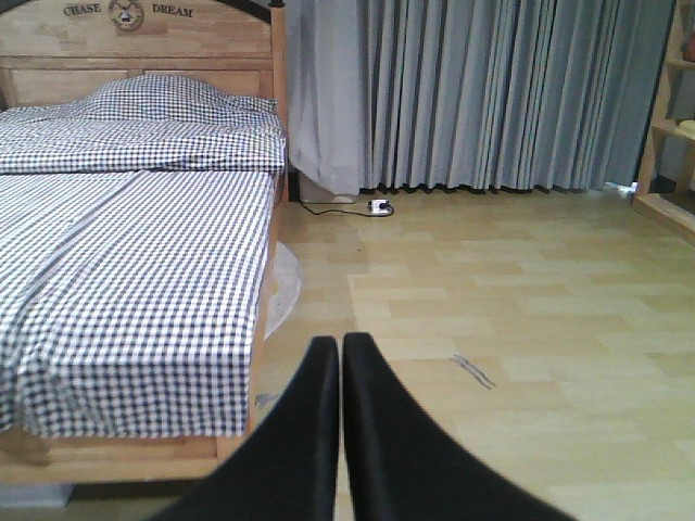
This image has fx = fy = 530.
<question>Compare the depth of the surface at (560, 468) and the surface at (53, 307); which is closer to the camera?</question>
<answer>the surface at (53, 307)</answer>
<question>Compare the depth of the surface at (73, 303) and the surface at (480, 111); which is closer to the camera?</question>
<answer>the surface at (73, 303)</answer>
<question>Compare the depth of the surface at (470, 206) and the surface at (310, 240); which is closer to the camera?</question>
<answer>the surface at (310, 240)</answer>
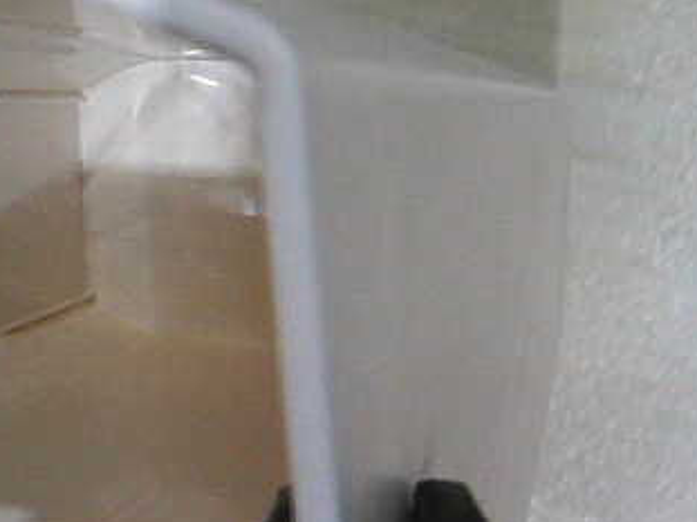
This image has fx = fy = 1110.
<question>Compare the depth of the surface at (422, 245) and the surface at (366, 97); which is closer to the camera?</question>
<answer>the surface at (366, 97)</answer>
<question>Compare the depth of the surface at (310, 520) and the surface at (308, 61); which is closer to the camera?</question>
<answer>the surface at (308, 61)</answer>
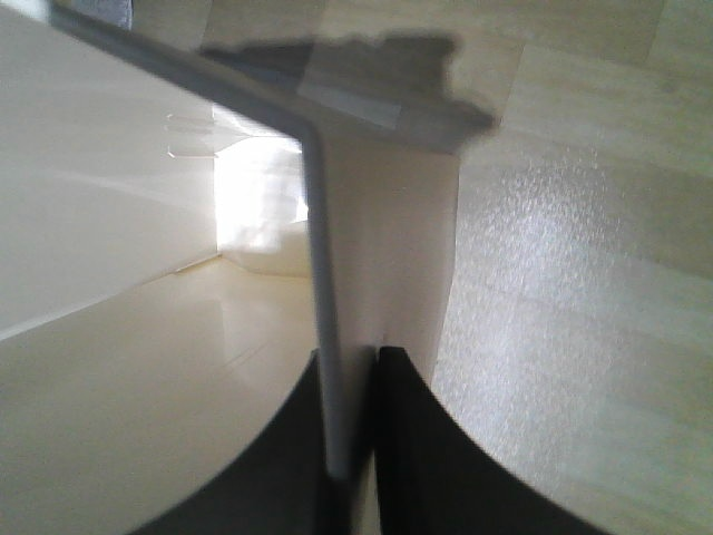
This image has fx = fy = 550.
<question>Compare the depth of the surface at (277, 440) and the surface at (559, 162); which is closer to the camera?</question>
<answer>the surface at (277, 440)</answer>
<question>Compare the depth of the surface at (472, 454) and the surface at (609, 164); which is closer to the camera?</question>
<answer>the surface at (472, 454)</answer>
